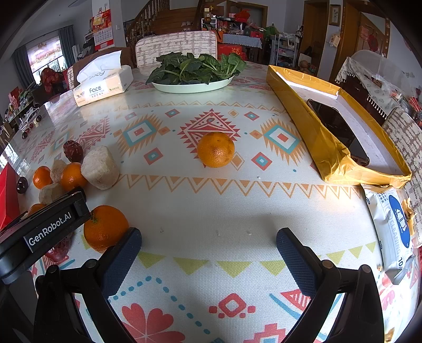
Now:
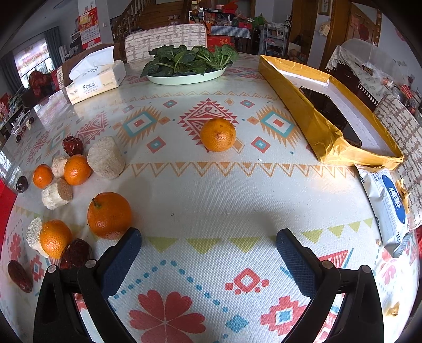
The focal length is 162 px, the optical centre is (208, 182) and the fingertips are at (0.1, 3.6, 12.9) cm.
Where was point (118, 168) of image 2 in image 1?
[111, 179]
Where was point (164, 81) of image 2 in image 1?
[169, 89]
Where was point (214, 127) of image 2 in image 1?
[210, 141]
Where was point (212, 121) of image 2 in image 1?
[210, 135]
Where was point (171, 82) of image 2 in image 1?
[175, 90]
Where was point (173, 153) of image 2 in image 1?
[169, 166]
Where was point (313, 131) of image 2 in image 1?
[318, 148]
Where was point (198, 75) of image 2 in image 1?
[203, 84]
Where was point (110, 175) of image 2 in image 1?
[102, 185]
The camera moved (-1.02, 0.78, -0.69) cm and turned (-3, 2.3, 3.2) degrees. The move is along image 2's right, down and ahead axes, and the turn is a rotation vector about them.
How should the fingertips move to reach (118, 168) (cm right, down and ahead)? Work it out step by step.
Match in image 1: (111, 179)
Lens distortion: too large to triangulate
Depth ≈ 13.8 cm
Right of the camera ≈ -8.6 cm
Down from the camera ≈ -1.3 cm
Offset = (right, down, depth) - fingertips = (-8.6, -1.3, 13.8) - (0.1, 3.6, 12.9) = (-8.7, -4.9, 0.9) cm
If I closed now, would that point be between the fingertips? no
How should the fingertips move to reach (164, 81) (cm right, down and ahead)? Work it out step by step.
Match in image 1: (169, 89)
Lens distortion: too large to triangulate
Depth ≈ 24.3 cm
Right of the camera ≈ -7.9 cm
Down from the camera ≈ -18.2 cm
Offset = (right, down, depth) - fingertips = (-7.9, -18.2, 24.3) - (0.1, 3.6, 12.9) = (-8.0, -21.8, 11.4) cm
If I closed now, would that point be between the fingertips? no
